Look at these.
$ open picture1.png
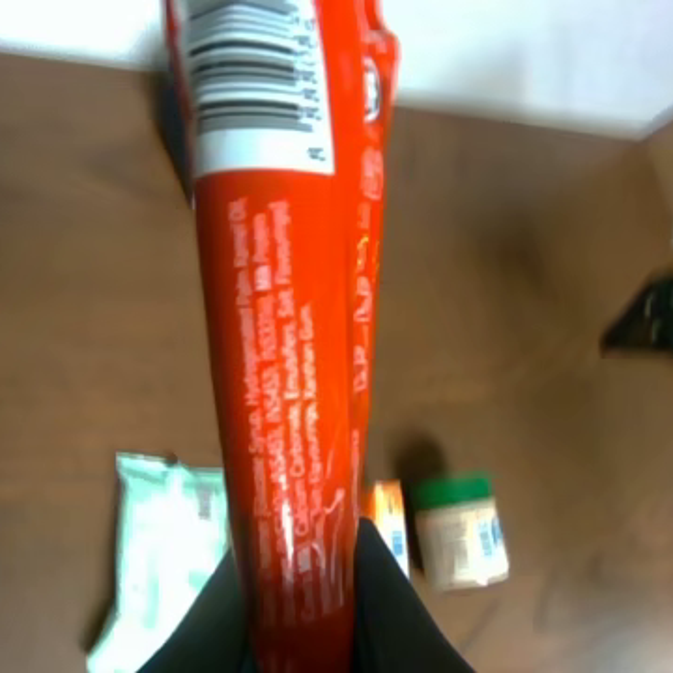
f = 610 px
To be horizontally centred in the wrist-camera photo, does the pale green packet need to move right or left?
Right
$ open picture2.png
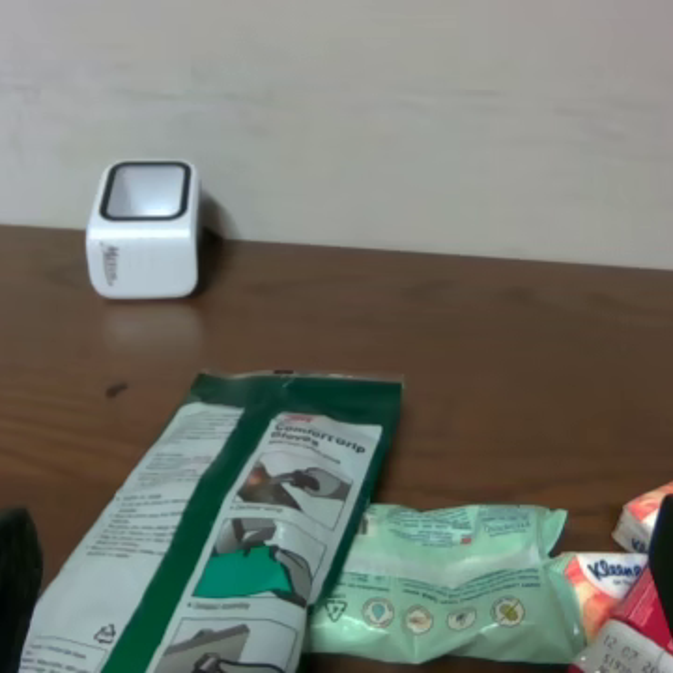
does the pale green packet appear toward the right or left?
Right
